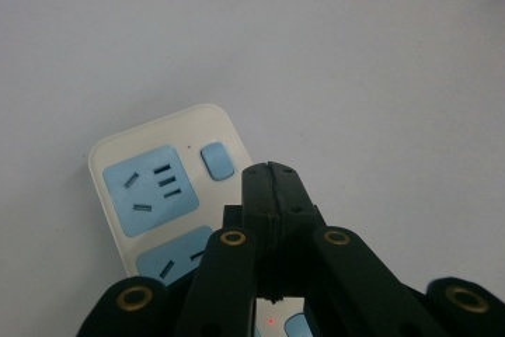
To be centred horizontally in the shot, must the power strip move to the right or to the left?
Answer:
right
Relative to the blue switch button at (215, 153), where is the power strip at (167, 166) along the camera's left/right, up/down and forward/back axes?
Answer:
22 mm to the left, 6 mm down, 4 mm back
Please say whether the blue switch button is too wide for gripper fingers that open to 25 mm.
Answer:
no
